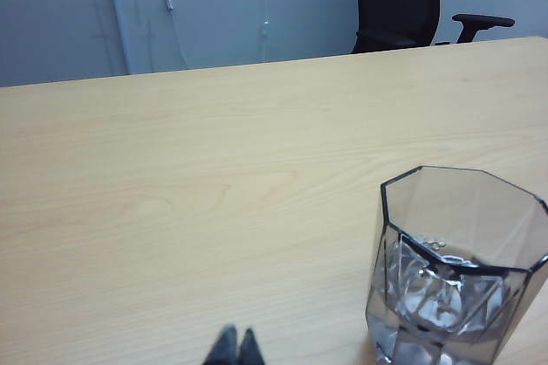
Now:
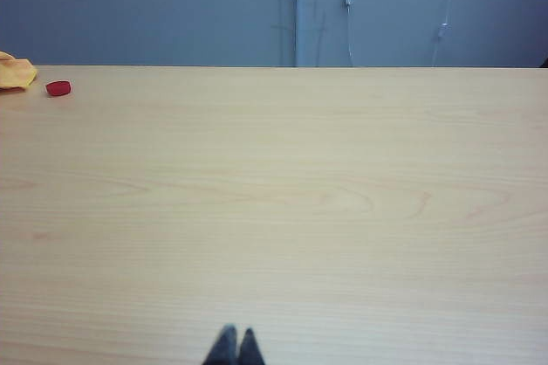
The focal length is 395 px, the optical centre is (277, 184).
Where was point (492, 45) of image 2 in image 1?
[311, 39]
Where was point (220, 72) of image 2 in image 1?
[11, 92]
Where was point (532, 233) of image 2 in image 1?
[313, 202]
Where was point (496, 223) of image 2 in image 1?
[284, 200]
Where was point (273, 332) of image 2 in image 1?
[55, 364]
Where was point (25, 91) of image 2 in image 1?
out of view
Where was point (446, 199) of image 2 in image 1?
[243, 187]
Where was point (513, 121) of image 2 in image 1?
[305, 106]
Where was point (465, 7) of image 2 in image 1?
[281, 6]
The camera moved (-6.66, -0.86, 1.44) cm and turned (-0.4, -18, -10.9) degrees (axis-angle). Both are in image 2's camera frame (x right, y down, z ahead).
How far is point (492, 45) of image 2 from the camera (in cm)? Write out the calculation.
Same point in image 1: (311, 39)
Lens distortion: small
Corrected for the turn = (311, 39) rotated by (0.4, 18, 10.9) degrees = (475, 45)
Parallax in x = 475 - 492 = -17 px
Pixels from centre = 475 - 277 = 198 px
Depth = (focal length * move right - pixels from centre * move ahead) / parallax = (395 * (-6.66) - 198 * 1.44) / (-17) = (-2630.7 - 285.12) / (-17) = -2915.82 / (-17) = 171.5 cm
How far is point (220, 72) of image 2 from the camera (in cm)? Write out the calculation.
Same point in image 1: (11, 92)
Lens distortion: small
Corrected for the turn = (11, 92) rotated by (0.4, 18, 10.9) degrees = (182, 70)
Parallax in x = 182 - 220 = -38 px
Pixels from centre = 182 - 277 = -95 px
Depth = (focal length * move right - pixels from centre * move ahead) / parallax = (395 * (-6.66) - (-95) * 1.44) / (-38) = (-2630.7 - (-136.8)) / (-38) = -2493.9 / (-38) = 65.6 cm
